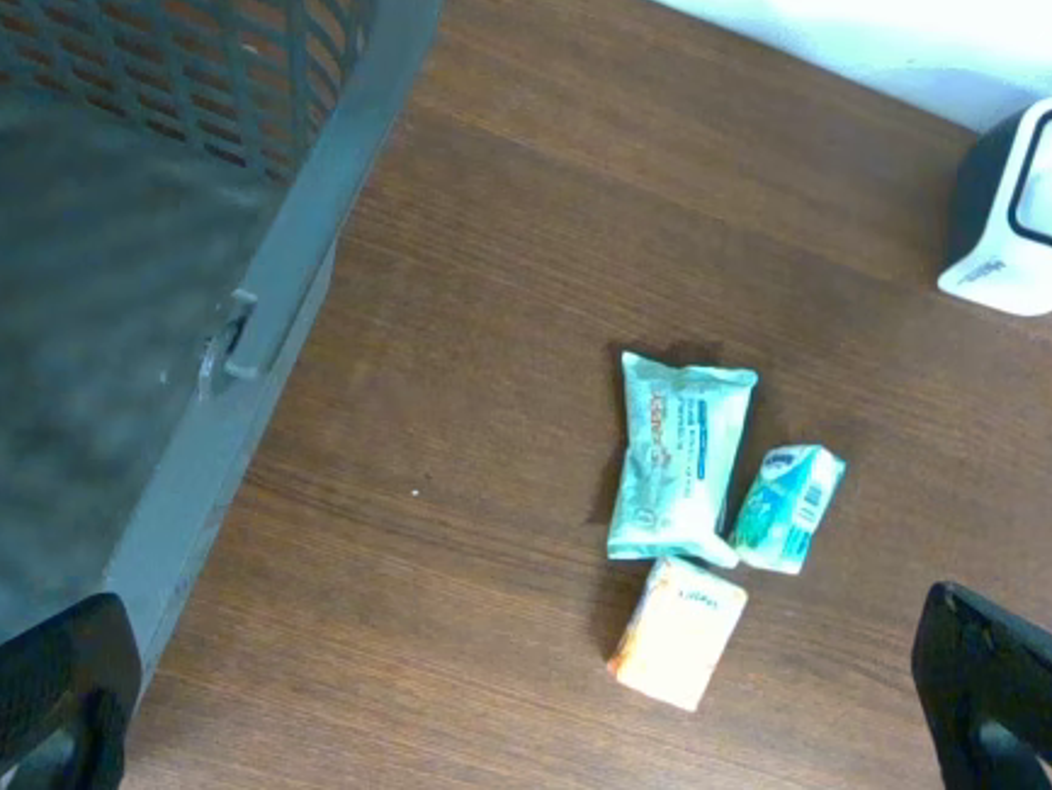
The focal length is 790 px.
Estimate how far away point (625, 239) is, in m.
0.54
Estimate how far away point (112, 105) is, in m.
0.46
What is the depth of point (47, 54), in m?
0.43
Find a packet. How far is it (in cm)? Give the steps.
Location: (688, 402)
Endpoints: (674, 553), (689, 369)
Size in pixels = √((689 - 674)² + (553 - 369)²) = 185 px
True size ≈ 11.4 cm
Distance = focal length × true size / size in pixels = 790 × 11.4 / 185 = 48.7 cm
